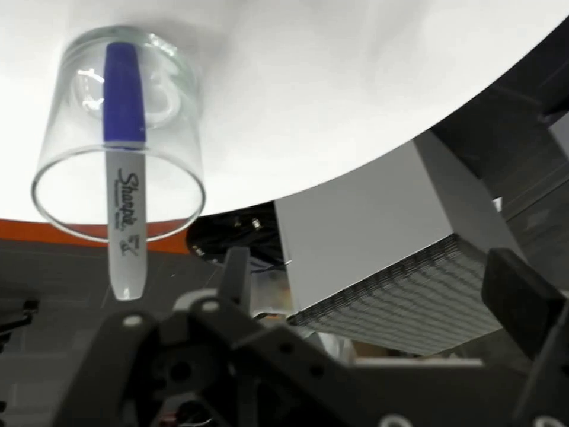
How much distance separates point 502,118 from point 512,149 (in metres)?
0.212

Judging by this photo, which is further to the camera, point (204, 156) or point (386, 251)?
point (386, 251)

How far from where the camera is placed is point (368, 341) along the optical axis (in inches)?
58.56

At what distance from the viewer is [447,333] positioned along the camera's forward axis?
5.114 ft

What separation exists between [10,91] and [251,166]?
16.8 cm

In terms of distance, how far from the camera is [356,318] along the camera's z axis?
125.5 centimetres

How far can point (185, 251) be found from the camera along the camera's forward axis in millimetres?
1987

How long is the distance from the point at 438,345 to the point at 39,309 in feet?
6.152

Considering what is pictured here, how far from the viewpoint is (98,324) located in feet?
8.018

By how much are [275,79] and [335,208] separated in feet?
3.274

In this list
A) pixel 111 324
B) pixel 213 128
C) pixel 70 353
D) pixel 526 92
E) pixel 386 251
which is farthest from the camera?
pixel 70 353

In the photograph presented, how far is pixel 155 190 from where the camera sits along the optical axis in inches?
9.72

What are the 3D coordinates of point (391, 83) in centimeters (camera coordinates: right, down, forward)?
(7.3, -8.9, 29.8)

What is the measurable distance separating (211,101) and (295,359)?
0.227 m

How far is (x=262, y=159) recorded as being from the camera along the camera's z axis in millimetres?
347

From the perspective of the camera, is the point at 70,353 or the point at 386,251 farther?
the point at 70,353

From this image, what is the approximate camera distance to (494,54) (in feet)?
0.958

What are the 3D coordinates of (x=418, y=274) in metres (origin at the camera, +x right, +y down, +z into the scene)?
(0.329, 0.151, 1.068)

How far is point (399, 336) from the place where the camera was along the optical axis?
149.0cm

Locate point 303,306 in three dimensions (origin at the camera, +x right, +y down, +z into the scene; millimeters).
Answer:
(53, 265, 1233)

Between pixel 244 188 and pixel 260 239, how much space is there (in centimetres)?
127.0

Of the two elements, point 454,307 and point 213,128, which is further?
point 454,307

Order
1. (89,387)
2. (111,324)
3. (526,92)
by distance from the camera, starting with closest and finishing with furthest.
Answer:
(89,387), (111,324), (526,92)
